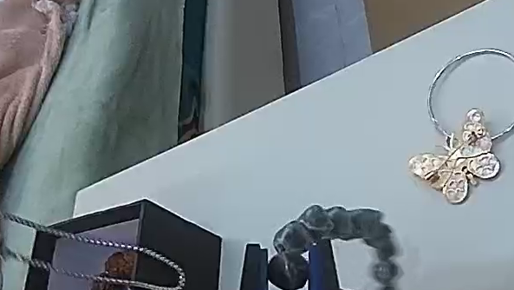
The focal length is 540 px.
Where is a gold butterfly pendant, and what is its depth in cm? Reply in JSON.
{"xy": [468, 161], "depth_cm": 22.7}
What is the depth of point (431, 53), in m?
0.271
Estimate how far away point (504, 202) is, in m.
0.211
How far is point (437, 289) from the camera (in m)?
0.211
